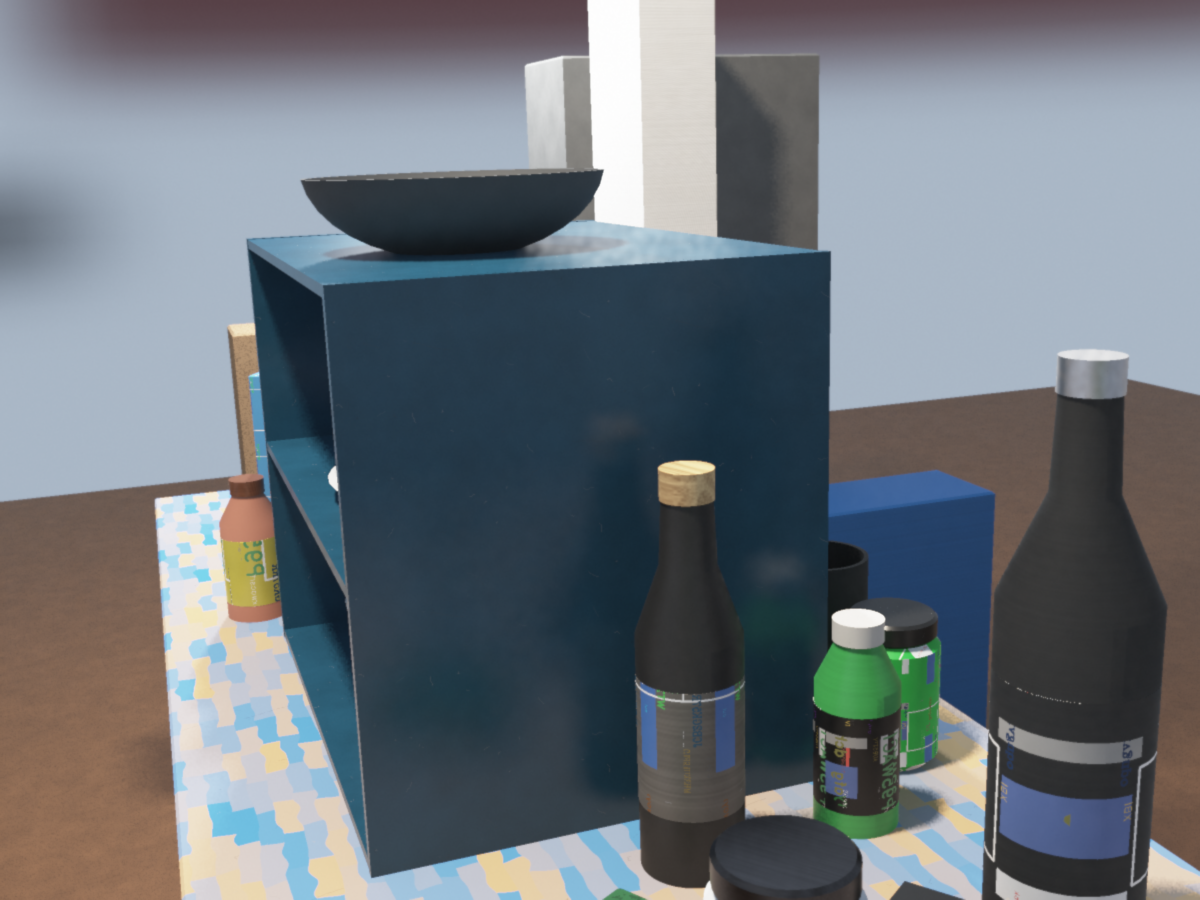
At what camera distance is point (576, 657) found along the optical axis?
2.452ft

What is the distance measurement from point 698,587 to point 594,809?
0.580ft

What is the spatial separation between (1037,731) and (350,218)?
1.593 ft

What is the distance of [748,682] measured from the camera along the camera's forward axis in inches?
31.18

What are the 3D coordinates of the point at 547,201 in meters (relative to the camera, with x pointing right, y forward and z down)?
(-0.032, 0.785, -0.151)

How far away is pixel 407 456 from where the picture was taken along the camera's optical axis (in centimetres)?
68.8

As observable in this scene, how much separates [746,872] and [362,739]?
311 millimetres

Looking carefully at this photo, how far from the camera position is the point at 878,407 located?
6143 mm

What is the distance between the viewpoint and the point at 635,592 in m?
0.75

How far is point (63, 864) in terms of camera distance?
2.40 m

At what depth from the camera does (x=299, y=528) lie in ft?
3.55

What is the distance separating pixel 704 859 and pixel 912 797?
16.5cm

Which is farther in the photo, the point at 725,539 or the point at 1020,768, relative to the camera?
the point at 725,539

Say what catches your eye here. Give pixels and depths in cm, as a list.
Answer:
- bottle (249,552): 112.0 cm

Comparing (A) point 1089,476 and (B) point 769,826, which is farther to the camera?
(A) point 1089,476

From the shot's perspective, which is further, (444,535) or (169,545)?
(169,545)

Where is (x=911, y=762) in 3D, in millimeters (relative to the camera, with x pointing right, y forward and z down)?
(199, 827, 200)

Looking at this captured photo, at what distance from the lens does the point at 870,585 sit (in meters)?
2.16
